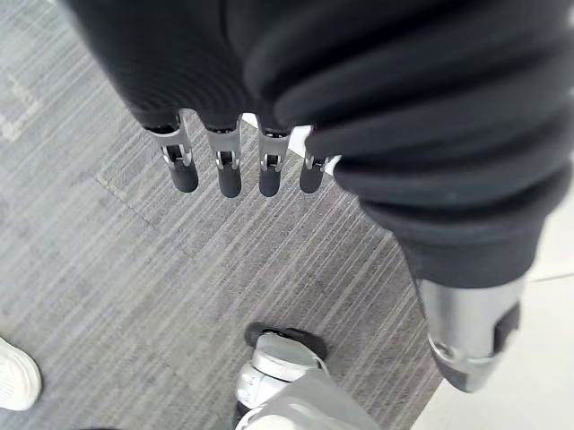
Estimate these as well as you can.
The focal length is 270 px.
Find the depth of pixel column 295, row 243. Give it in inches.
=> about 25.1 in
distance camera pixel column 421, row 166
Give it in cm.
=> about 6.2 cm
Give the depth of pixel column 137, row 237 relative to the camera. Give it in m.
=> about 0.652 m
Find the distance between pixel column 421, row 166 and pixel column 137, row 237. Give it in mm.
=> about 719 mm
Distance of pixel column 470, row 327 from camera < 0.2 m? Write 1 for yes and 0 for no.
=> 1
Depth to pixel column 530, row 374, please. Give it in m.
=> about 0.415 m
